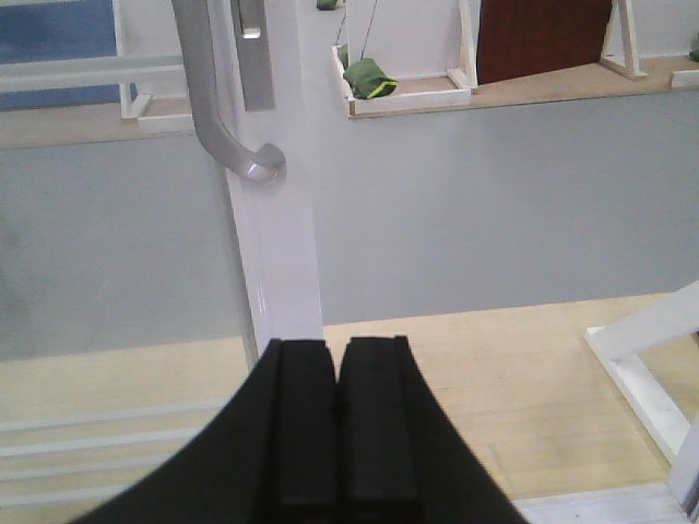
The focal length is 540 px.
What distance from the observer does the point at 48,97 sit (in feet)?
1.573

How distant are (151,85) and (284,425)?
0.448 meters

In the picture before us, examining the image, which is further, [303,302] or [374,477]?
[303,302]

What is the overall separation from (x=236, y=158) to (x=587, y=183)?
6.256ft

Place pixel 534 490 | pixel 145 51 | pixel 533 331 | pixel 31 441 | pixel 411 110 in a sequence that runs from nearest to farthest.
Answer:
pixel 145 51 < pixel 31 441 < pixel 534 490 < pixel 533 331 < pixel 411 110

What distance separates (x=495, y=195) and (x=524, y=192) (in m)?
0.116

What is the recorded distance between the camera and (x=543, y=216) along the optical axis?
1876mm

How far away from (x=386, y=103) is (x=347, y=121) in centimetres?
22.5

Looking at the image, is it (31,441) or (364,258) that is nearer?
(31,441)

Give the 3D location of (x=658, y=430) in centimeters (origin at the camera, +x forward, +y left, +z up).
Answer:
(107.5, -61.7, -37.6)

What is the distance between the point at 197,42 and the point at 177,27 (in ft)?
0.062

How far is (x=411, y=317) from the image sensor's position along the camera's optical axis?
56.36 inches

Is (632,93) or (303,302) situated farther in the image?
(632,93)

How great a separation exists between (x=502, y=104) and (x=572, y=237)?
49.44 inches

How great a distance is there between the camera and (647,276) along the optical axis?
158.5 cm

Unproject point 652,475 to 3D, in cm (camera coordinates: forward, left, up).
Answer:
(102.4, -57.8, -44.2)

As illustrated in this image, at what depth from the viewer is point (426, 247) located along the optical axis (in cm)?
173.4

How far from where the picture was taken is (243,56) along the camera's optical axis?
1.478 ft

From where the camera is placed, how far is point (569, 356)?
128.3cm

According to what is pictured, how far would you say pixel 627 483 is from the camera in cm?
101.4

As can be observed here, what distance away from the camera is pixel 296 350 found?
10.9 cm

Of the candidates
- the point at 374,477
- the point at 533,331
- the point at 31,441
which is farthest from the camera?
the point at 533,331

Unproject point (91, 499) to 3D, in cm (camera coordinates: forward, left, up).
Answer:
(80.9, 37.5, -38.7)
